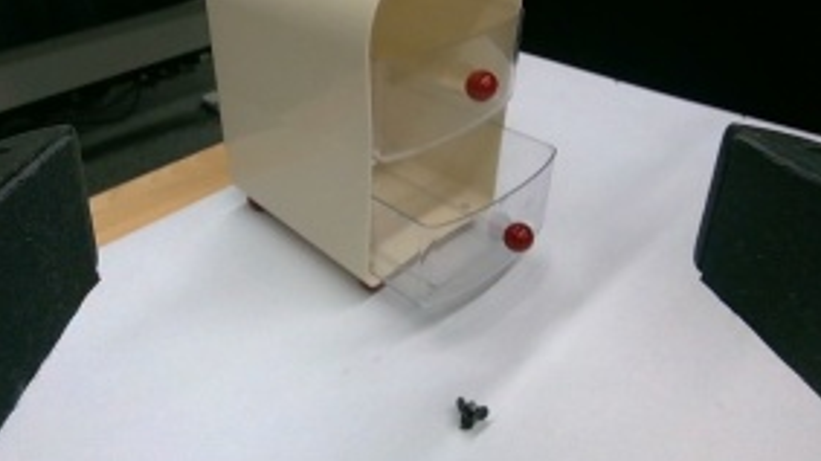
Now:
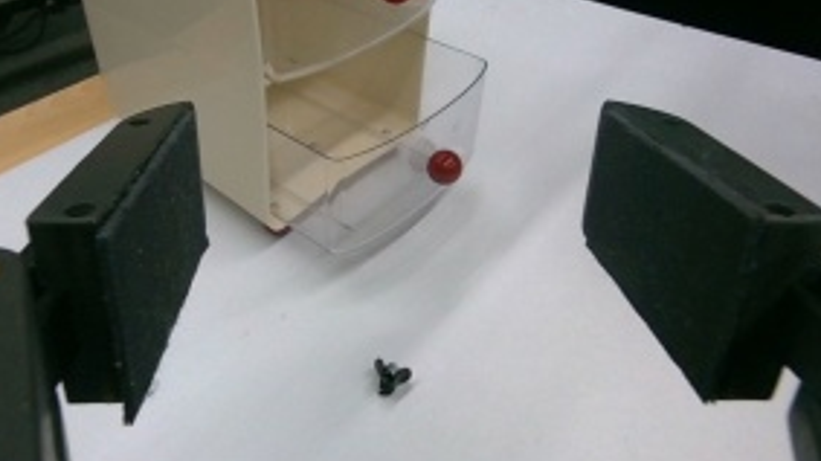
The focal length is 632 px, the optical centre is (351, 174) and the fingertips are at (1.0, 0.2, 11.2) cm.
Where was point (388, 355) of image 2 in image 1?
[469, 394]
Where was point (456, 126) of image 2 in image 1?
[529, 203]
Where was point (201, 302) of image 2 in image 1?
[307, 344]
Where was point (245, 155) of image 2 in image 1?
[350, 221]
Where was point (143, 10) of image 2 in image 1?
[272, 101]
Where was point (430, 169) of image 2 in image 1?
[506, 238]
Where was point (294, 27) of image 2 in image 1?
[397, 119]
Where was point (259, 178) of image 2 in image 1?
[361, 240]
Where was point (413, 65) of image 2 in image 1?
[490, 150]
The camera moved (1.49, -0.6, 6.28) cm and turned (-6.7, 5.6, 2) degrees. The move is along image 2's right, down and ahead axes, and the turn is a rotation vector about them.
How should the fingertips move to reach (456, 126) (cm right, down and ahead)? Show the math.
Match in image 1: (529, 203)
Lens distortion: small
With the camera's turn undone = (529, 203) rotated by (6.7, -5.6, -2) degrees = (464, 124)
Shift in x = 464 - 456 = 8 px, too small to triangulate
Depth ≈ 31.9 cm
Right of the camera = (x - centre x) × depth / focal length = (456 - 351) × 31.9 / 632 = 5.3 cm
Down from the camera = (y - centre y) × depth / focal length = (126 - 174) × 31.9 / 632 = -2.4 cm
Offset = (right, down, depth) - fingertips = (5.3, -2.4, 31.9) - (1.0, 0.2, 11.2) = (4.3, -2.6, 20.7) cm
Between the fingers? no
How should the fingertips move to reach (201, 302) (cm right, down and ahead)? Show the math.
Match in image 1: (307, 344)
Lens distortion: small
With the camera's turn undone = (307, 344) rotated by (6.7, -5.6, -2) degrees = (251, 271)
Shift in x = 251 - 201 = 50 px
Pixels from centre = 251 - 351 = -100 px
Depth = (focal length × move right - pixels from centre × move ahead) / shift = (632 × 1.49 - (-100) × 6.28) / 50 = (941.68 - (-628)) / 50 = 1569.68 / 50 = 31.4 cm
Right of the camera = (x - centre x) × depth / focal length = (201 - 351) × 31.4 / 632 = -7.5 cm
Down from the camera = (y - centre y) × depth / focal length = (302 - 174) × 31.4 / 632 = 6.4 cm
Offset = (right, down, depth) - fingertips = (-7.5, 6.4, 31.4) - (1.0, 0.2, 11.2) = (-8.5, 6.2, 20.2) cm
Between the fingers? no
